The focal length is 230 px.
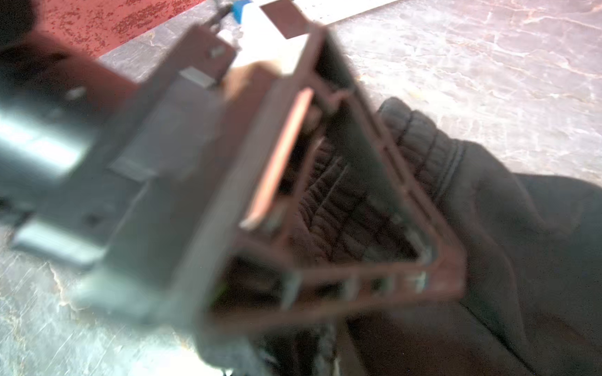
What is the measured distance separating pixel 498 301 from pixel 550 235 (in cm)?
5.3

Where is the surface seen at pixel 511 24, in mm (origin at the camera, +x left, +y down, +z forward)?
(-229, -167, 249)

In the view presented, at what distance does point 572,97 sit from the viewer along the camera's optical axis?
7.79 inches

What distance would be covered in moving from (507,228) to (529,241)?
14mm

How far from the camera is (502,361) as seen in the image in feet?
0.402

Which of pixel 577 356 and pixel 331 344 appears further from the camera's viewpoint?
pixel 577 356

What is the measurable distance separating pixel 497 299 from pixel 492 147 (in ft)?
0.374

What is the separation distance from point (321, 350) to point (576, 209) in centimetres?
18.1

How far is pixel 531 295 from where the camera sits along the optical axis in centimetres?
13.4

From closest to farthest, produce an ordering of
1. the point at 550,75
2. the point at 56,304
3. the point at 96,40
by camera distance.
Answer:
the point at 56,304 < the point at 550,75 < the point at 96,40

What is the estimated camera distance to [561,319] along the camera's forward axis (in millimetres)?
128

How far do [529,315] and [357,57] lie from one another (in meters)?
0.246

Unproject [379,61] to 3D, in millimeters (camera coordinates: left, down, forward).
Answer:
(-84, -128, 249)

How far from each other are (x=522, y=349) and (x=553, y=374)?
0.015 m

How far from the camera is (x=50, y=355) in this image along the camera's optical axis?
0.526 ft

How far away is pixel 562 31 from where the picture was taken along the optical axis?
23.4 cm

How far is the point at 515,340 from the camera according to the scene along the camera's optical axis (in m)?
0.126

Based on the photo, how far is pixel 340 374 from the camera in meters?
0.061

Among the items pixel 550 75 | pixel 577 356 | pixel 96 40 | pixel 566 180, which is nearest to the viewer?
pixel 577 356

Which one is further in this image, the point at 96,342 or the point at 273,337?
the point at 96,342

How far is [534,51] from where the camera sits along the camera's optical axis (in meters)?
0.227

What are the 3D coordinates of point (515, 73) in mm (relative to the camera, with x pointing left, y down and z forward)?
(-202, -101, 218)

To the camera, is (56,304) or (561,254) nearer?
(561,254)
